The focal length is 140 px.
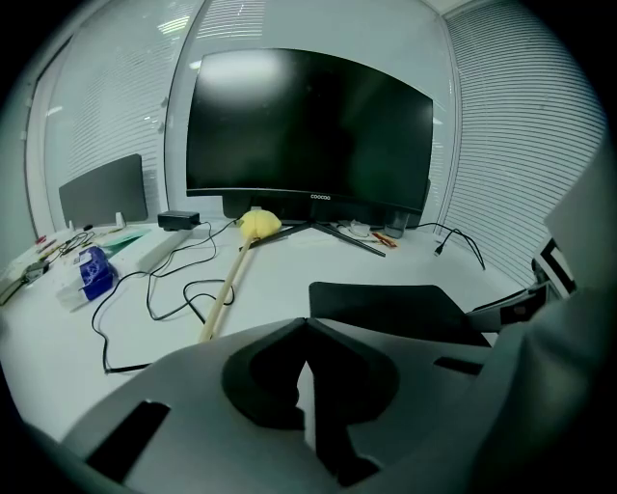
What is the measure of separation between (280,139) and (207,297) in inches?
12.08

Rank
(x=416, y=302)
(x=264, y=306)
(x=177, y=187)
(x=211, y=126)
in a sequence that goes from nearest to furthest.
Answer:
(x=264, y=306)
(x=416, y=302)
(x=211, y=126)
(x=177, y=187)

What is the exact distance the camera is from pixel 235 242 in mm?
306

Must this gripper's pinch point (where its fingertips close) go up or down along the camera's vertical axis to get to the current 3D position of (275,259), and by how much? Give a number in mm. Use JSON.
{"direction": "up", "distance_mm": 33}

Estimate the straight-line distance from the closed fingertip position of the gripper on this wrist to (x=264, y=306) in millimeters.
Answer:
85

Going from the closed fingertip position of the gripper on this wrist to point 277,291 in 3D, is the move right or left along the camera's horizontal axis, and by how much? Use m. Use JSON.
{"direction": "left", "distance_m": 0.049}

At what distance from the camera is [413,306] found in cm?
18.0

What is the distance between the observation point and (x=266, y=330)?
0.084 m

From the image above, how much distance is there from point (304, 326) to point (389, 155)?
0.389 metres

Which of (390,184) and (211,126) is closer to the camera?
(211,126)

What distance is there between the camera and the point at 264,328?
87mm

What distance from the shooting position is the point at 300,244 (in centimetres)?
33.2

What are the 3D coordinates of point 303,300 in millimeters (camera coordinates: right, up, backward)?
(-5, -69, -183)

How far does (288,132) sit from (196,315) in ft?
1.127

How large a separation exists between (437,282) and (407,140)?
346 mm

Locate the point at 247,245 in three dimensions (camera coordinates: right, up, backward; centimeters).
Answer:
(-11.0, 0.5, -25.4)

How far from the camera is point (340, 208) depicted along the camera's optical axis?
47.1cm

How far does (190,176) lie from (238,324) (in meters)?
0.321

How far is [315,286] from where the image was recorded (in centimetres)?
20.8

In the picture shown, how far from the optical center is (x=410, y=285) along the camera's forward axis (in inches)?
9.23

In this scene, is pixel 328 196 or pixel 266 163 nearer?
pixel 266 163

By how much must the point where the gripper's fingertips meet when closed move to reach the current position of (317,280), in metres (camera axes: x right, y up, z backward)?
(0.008, 0.003, -0.115)

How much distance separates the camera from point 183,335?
0.360 feet

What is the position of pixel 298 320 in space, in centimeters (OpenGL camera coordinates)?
(-0.7, -5.4, -10.1)

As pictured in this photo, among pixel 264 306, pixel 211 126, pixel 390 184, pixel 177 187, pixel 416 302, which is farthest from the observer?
pixel 177 187

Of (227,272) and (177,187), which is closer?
(227,272)

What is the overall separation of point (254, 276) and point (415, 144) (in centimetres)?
48.3
